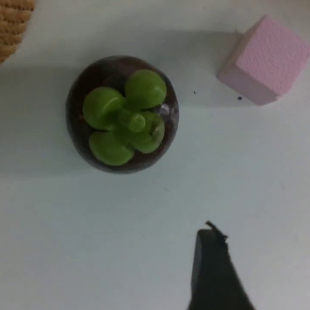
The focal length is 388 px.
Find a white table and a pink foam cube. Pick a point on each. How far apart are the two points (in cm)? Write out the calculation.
White table: at (24, 240), depth ≈ 23.2 cm
Pink foam cube: at (265, 60), depth ≈ 22.3 cm
Offset in the image plane ≈ 17.5 cm
Depth offset = 23.2 - 22.3 = 0.9 cm
Total distance = √(offset in the image plane² + depth offset²) = √(17.5² + 0.9²) = 17.5 cm
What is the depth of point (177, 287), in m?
0.242
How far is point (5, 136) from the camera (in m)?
0.236
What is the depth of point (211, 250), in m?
0.100
